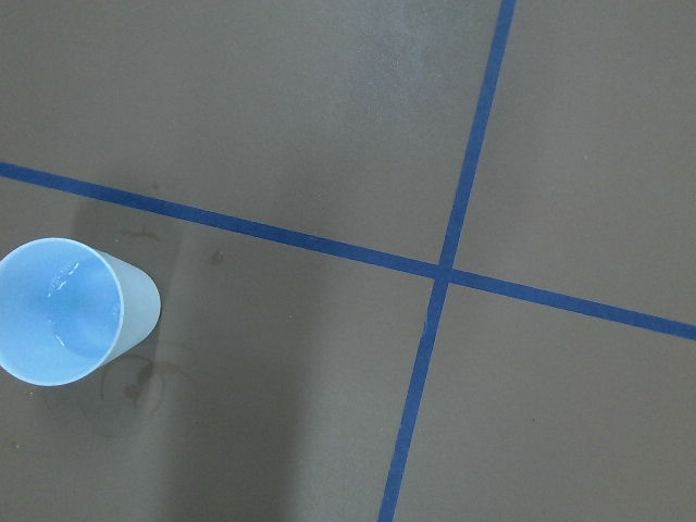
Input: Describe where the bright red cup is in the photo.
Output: The cup is pale blue, not red; it's at the left.
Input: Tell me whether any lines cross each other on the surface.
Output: Yes, two lines cross on the surface.
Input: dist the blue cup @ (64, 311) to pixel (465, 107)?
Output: 30 cm
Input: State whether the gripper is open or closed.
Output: The gripper isn't visible in the photo, so I can't tell whether it is open or closed.
